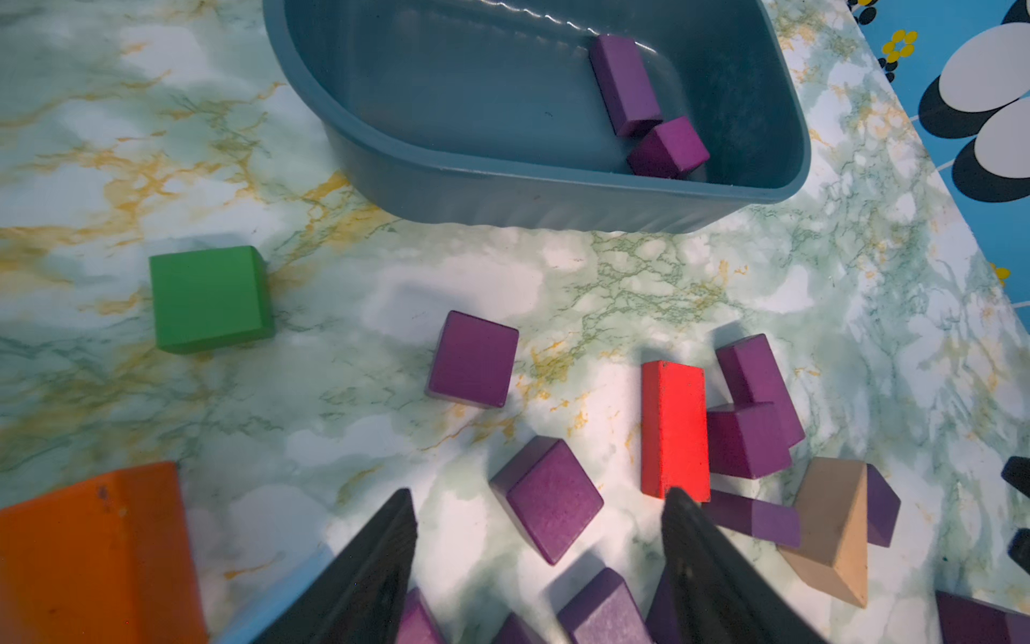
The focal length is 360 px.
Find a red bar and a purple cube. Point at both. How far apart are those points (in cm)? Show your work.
Red bar: pixel (674, 429), depth ~ 17.8 cm
Purple cube: pixel (549, 503), depth ~ 13.4 cm
Difference in the image plane ~ 6.5 cm
Depth difference = 17.8 - 13.4 = 4.4 cm
Total distance = sqrt(difference in the image plane**2 + depth difference**2) = sqrt(6.5**2 + 4.4**2) = 7.8 cm
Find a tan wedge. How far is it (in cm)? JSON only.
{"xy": [836, 536], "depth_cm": 18.0}
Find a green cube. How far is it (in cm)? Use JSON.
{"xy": [209, 297], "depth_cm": 12.4}
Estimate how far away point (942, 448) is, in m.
0.27
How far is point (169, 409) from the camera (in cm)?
12.5
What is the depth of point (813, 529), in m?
0.19
